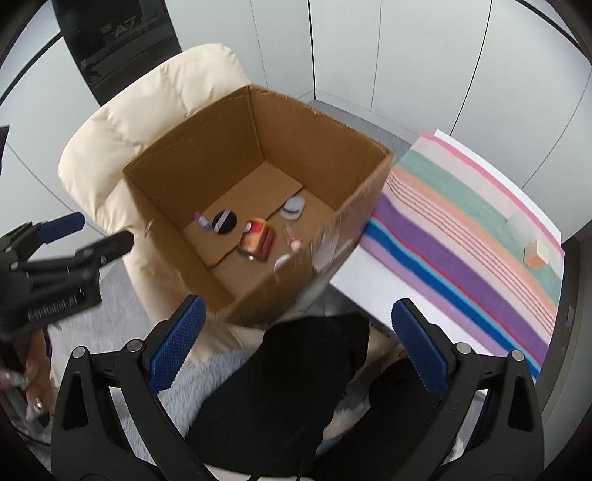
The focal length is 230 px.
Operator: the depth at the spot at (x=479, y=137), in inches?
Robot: 29.0
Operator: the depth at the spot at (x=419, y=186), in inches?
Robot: 17.0
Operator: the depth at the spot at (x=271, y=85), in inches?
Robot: 41.5
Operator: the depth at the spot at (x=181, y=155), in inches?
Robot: 14.0
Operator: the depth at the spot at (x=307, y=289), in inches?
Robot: 13.3
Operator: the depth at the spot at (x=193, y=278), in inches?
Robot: 9.7
